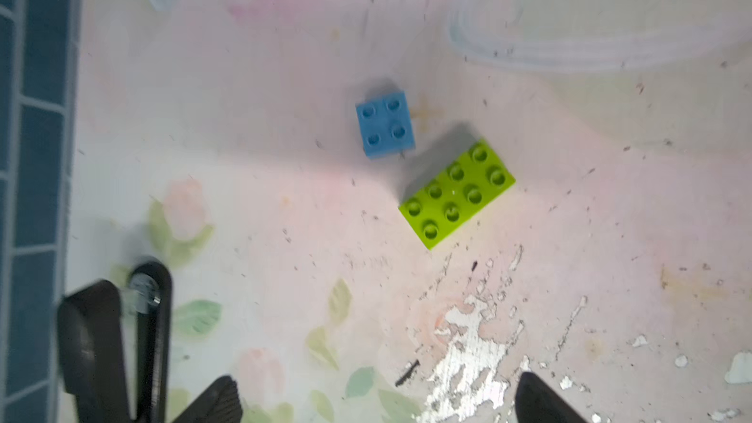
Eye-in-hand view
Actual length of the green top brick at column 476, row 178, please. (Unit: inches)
2.6 inches
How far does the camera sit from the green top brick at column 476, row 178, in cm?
19.9 centimeters
